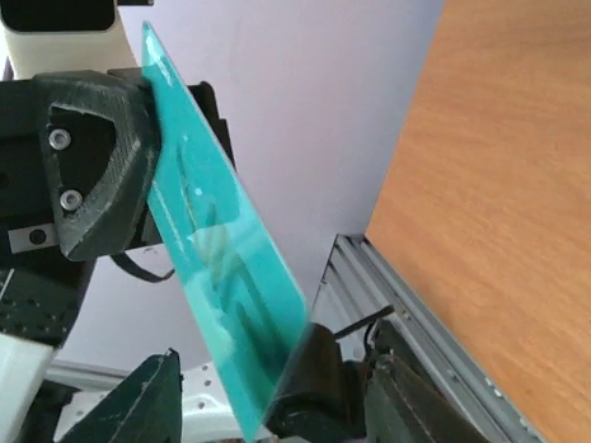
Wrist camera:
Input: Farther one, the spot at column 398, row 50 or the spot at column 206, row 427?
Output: The spot at column 398, row 50.
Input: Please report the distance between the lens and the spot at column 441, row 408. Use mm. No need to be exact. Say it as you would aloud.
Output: Seventy-three millimetres.
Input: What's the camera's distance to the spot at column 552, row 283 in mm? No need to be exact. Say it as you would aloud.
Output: Three hundred thirty-eight millimetres.
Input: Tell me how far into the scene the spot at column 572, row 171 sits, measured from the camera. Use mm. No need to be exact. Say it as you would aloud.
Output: Three hundred forty millimetres.
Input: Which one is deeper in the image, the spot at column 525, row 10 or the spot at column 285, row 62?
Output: The spot at column 285, row 62.
